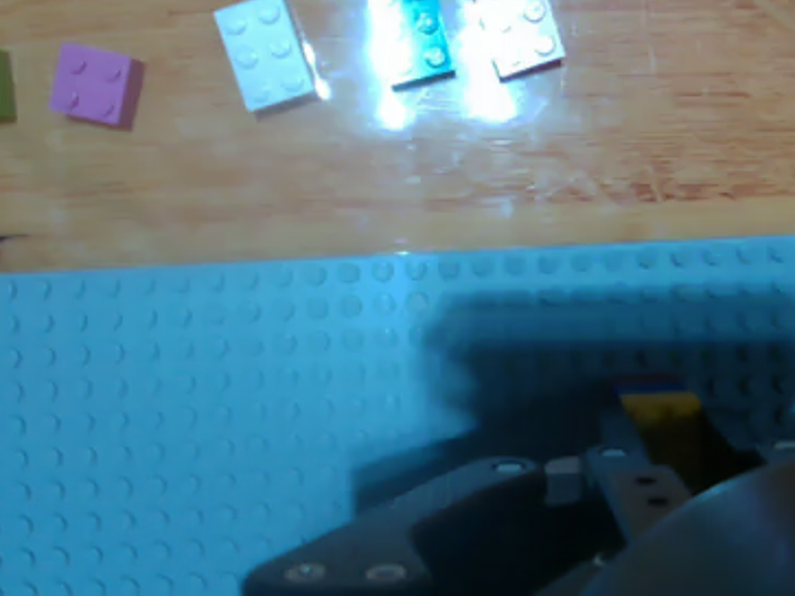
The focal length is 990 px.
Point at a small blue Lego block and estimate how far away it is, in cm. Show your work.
Position in the image: (410, 58)
Opposite edges: (371, 19), (440, 4)
Apparent size = sqrt((440 - 371)^2 + (19 - 4)^2) = 71 px
Actual size: about 1.6 cm
Depth = focal length * actual size / apparent size = 990 * 1.6 / 71 = 22.3 cm
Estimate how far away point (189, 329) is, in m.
0.23
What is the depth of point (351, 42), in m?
0.24
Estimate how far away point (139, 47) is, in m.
0.24
